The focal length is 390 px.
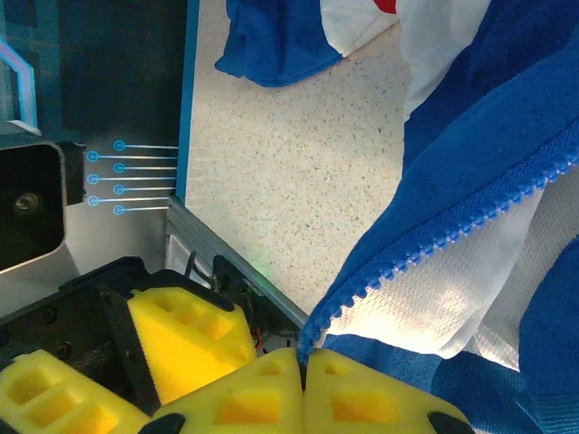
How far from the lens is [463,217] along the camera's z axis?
8.7 cm

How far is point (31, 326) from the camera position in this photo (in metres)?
0.14

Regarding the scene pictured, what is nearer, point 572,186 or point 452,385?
point 572,186

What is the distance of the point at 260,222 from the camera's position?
45.6 centimetres

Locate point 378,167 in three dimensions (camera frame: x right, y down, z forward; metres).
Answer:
(0.070, -0.039, 0.306)

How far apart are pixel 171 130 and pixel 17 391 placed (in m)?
0.61

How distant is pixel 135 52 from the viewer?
59.6 cm

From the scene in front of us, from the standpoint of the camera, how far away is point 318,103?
0.36m

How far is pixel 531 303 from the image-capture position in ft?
0.65

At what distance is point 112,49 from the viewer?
1.898ft

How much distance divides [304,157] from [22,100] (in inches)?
16.68

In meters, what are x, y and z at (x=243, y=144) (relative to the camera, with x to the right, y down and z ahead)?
(-0.055, -0.088, 0.478)

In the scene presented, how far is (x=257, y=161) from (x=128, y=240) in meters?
0.36

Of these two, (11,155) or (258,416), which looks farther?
(11,155)

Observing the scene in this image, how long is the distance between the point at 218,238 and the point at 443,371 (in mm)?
374

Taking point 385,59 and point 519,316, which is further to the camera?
point 385,59

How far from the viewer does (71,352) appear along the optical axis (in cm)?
14.7
